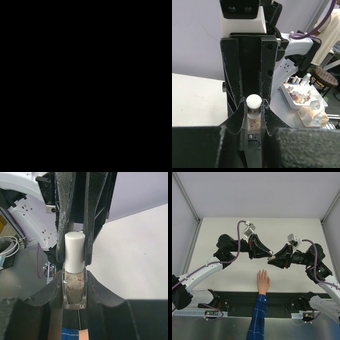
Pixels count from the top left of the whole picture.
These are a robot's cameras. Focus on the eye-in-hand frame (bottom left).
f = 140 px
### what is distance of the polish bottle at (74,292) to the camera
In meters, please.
0.111

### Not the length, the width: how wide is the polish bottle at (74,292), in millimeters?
20

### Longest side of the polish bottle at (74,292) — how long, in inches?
2.6

